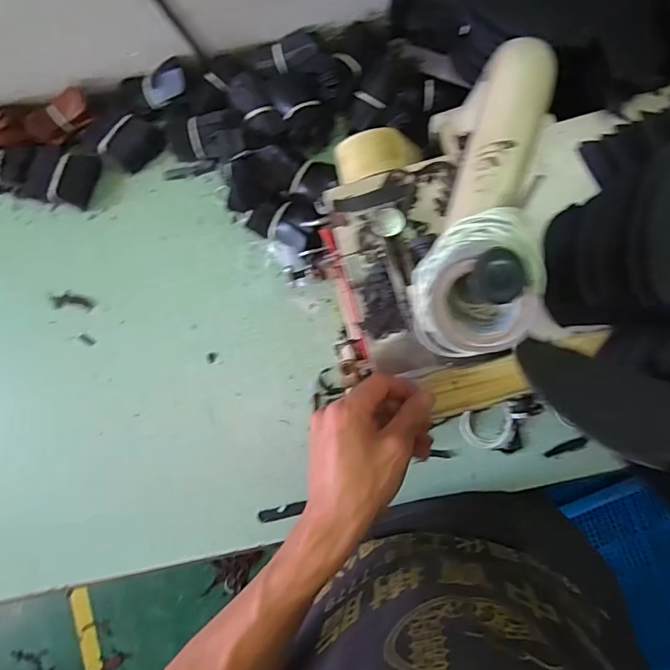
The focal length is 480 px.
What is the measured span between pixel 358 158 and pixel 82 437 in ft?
1.515

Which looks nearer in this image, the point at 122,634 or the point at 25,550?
the point at 25,550

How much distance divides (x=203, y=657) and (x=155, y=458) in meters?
0.309

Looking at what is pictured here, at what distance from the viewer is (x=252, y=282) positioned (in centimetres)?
56.0

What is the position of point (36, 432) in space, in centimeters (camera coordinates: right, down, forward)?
(-35.1, 11.3, 60.6)

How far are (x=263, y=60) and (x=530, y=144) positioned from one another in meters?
0.359

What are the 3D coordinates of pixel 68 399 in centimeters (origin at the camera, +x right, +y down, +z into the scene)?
(-30.9, 7.3, 59.3)

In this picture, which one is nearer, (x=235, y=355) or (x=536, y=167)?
(x=536, y=167)

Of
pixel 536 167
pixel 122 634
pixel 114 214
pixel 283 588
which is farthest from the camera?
pixel 122 634

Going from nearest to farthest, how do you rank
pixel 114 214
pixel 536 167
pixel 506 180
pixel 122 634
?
pixel 506 180, pixel 536 167, pixel 114 214, pixel 122 634

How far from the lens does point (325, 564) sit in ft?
1.057

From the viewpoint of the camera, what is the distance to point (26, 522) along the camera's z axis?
0.622 m

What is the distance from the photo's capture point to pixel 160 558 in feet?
1.973

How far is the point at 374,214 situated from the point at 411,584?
0.279 metres

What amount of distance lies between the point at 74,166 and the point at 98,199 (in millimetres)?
41

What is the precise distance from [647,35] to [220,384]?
52.9 centimetres

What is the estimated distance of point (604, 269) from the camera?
1.080ft

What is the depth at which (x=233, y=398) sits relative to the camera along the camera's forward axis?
1.853ft

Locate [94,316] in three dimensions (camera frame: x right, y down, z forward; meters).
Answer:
(-0.278, -0.024, 0.582)

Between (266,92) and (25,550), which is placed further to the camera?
(25,550)

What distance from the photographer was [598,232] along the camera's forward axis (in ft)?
1.103

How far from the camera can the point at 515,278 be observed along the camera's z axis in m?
0.187

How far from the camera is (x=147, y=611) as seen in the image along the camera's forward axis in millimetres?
1393
